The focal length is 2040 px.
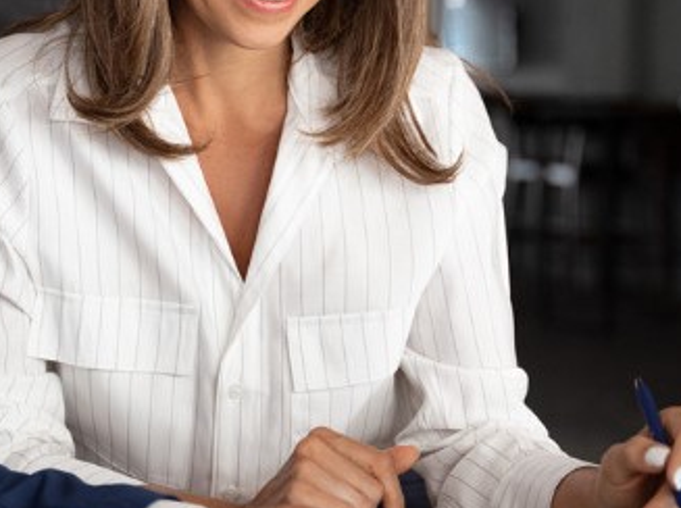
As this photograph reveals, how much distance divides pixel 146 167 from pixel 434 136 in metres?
0.31

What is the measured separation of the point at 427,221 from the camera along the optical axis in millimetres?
2081

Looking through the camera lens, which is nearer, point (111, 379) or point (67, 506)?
point (67, 506)

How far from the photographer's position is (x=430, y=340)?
81.9 inches

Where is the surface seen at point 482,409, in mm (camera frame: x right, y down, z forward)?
(138, 151, 2010)

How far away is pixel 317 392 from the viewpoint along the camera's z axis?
204 cm

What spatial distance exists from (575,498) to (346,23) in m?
0.69

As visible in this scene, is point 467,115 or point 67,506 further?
point 467,115

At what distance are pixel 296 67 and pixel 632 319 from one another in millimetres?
8609

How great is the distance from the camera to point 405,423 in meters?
2.13

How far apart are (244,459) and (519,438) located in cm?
28

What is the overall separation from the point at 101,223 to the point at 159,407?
0.63ft

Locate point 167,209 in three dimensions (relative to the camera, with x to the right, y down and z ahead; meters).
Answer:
(-0.17, -0.04, 2.03)

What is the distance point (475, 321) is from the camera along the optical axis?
2.05 m

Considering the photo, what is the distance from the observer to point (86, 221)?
2021 mm

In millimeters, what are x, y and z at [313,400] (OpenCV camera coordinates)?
(-27, 146, 2041)

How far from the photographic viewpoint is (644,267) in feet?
38.7

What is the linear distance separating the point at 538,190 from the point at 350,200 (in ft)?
34.1

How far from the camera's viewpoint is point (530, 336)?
31.5 ft

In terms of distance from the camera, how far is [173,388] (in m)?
2.02
